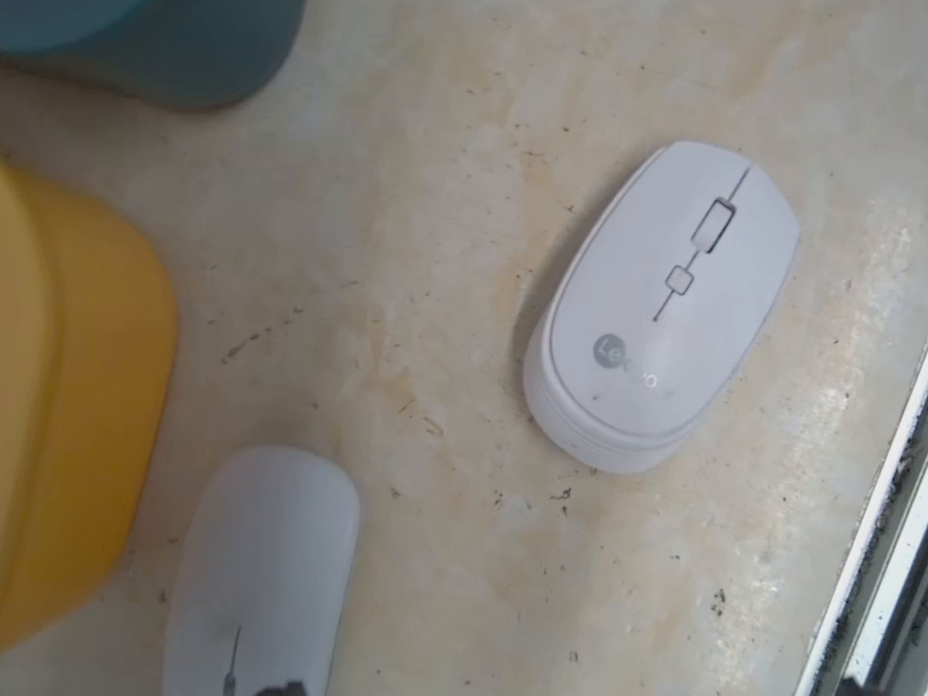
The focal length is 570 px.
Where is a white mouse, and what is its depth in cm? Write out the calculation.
Pixel: (671, 285)
Edges: (571, 453), (749, 160)
Size in the image = √((749 - 571)² + (453 - 160)²) = 343 px
Real size ≈ 9.8 cm
Distance from the camera = focal length · real size / size in the image = 570 · 9.8 / 343 = 16.3 cm
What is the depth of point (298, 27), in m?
0.185
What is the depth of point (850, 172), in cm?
18.3
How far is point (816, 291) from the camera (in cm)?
18.6
